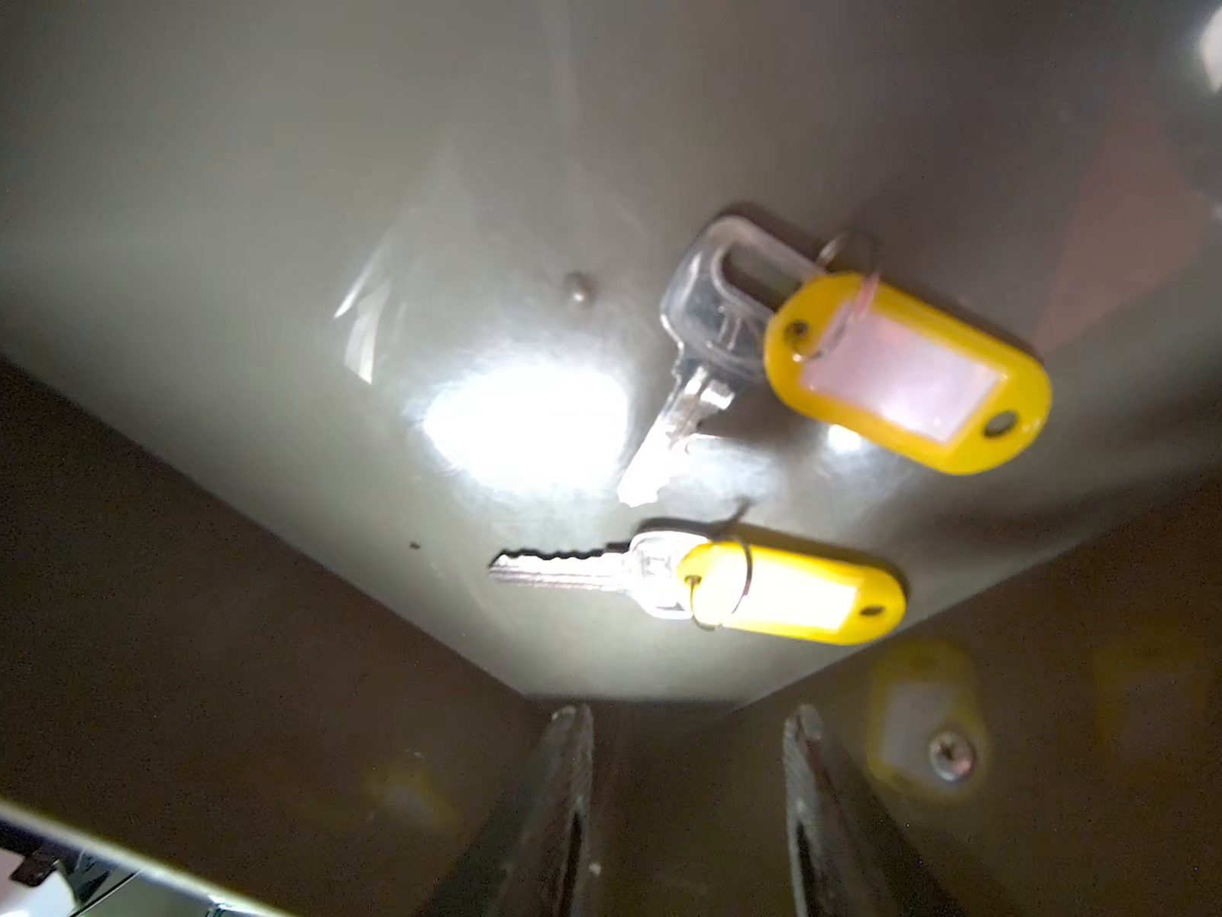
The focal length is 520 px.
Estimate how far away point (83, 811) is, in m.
0.078
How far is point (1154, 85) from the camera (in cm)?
6.2
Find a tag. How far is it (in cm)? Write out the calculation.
Location: (875, 364)
Edges: (773, 318), (1038, 432)
Apparent span = √((1038 − 773)² + (432 − 318)²) = 288 px
Real span ≈ 4.8 cm
Distance = focal length × real span / apparent span = 520 × 4.8 / 288 = 8.7 cm
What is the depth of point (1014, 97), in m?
0.064
